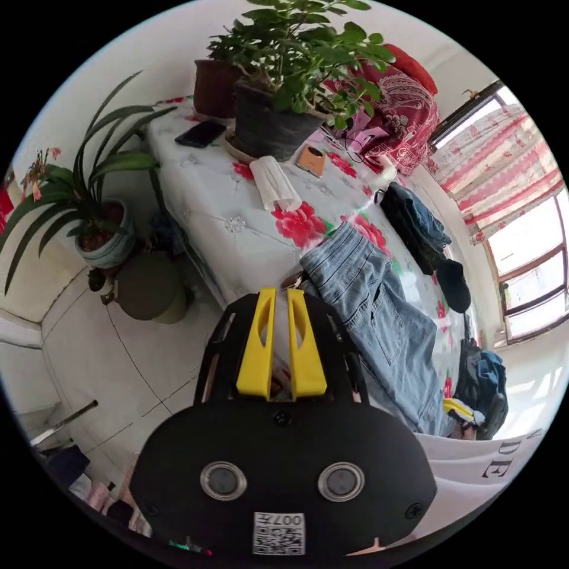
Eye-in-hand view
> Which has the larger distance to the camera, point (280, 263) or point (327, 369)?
point (280, 263)
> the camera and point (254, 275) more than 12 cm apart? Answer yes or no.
yes
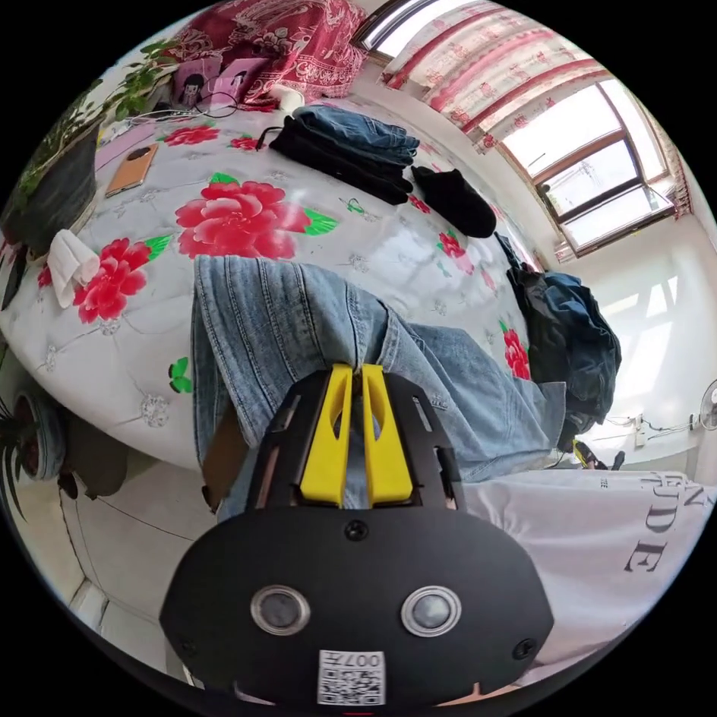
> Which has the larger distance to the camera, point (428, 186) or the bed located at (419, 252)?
point (428, 186)
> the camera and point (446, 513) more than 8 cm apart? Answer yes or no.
no
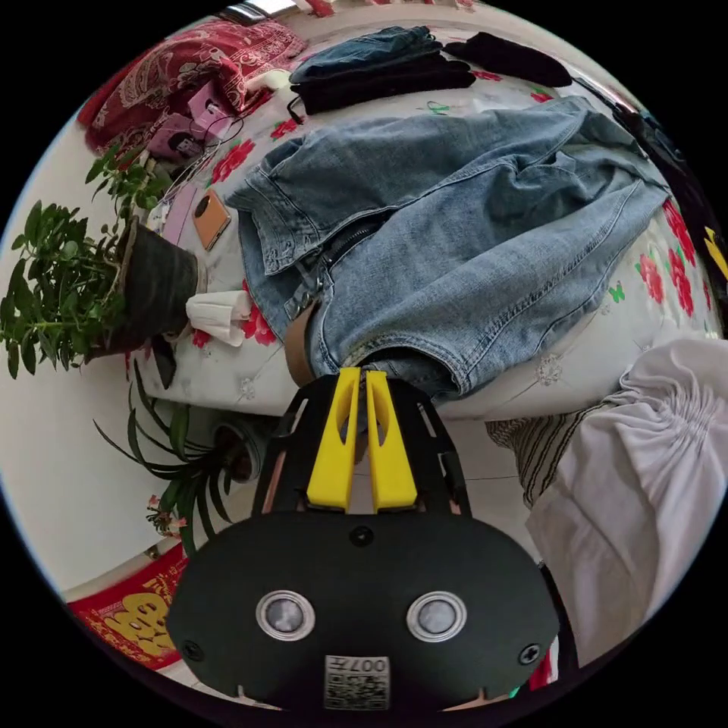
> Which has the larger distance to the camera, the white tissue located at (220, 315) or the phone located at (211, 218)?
the phone
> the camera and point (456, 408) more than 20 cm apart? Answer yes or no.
yes
